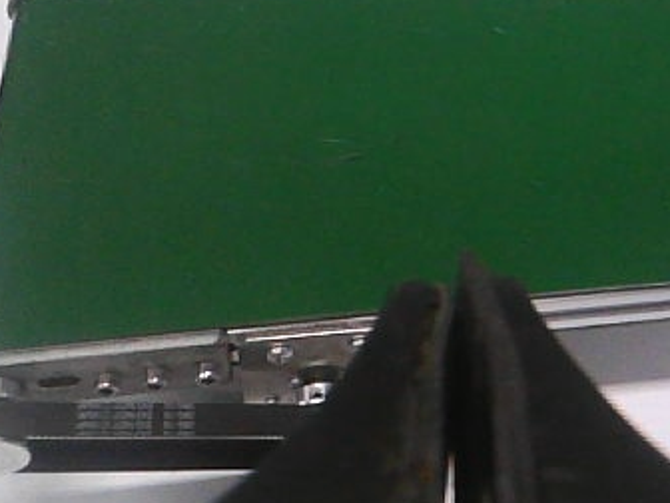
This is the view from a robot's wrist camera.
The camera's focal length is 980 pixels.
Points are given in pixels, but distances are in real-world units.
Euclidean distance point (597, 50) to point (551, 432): 308 mm
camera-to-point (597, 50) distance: 361 mm
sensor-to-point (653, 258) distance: 313 mm
